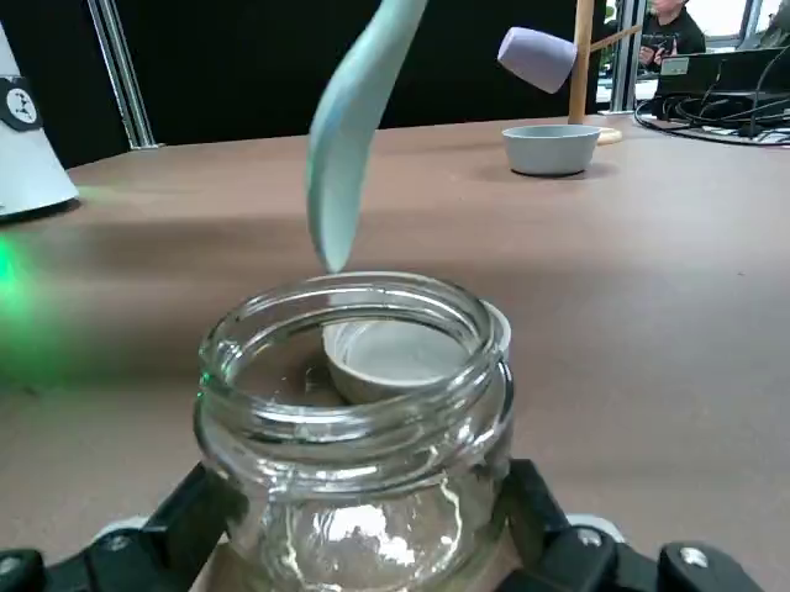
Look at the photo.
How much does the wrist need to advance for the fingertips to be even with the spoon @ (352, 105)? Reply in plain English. The forward offset of the spoon @ (352, 105) from the gripper's fingertips along the gripper's pointing direction is 1.4 inches.
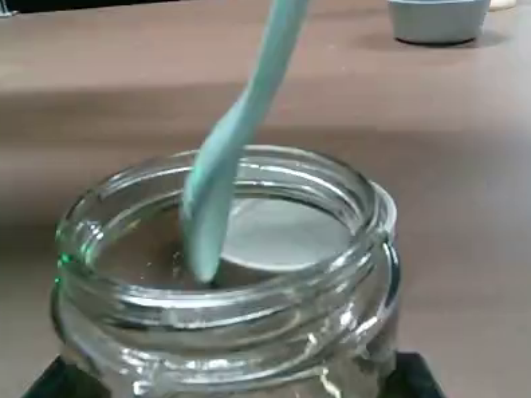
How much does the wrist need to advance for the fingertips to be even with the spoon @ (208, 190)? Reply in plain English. The forward offset of the spoon @ (208, 190) from the gripper's fingertips along the gripper's pointing direction is 0.4 inches.
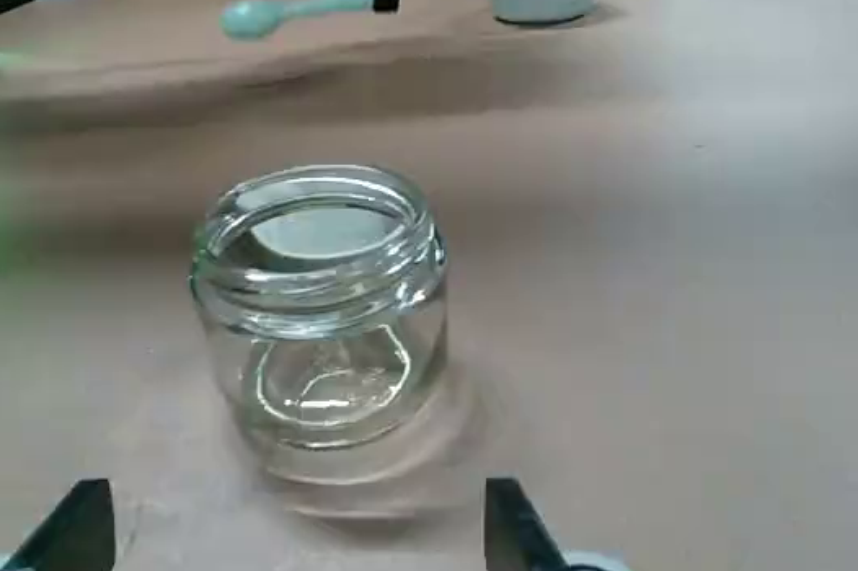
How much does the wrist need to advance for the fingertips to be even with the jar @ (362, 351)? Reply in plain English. The forward offset of the jar @ (362, 351) from the gripper's fingertips along the gripper's pointing direction is 2.8 inches.
